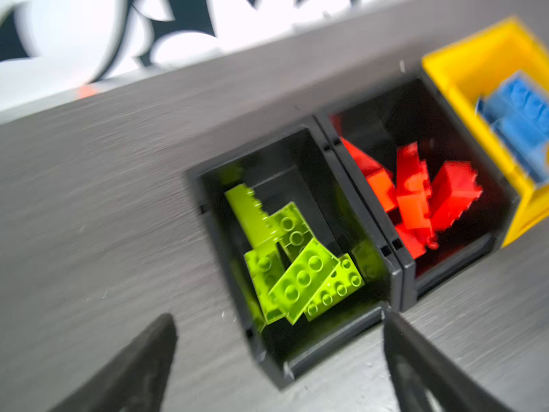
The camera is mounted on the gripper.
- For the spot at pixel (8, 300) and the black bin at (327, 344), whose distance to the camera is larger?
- the spot at pixel (8, 300)
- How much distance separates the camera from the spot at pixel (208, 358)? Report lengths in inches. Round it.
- 9 inches
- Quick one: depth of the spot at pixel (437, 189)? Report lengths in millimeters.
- 215 millimeters
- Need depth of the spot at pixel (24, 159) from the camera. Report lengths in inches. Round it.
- 11 inches
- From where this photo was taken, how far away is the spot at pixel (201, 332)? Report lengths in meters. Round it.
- 0.23 meters
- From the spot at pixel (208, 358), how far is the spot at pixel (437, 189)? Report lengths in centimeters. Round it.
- 26 centimeters
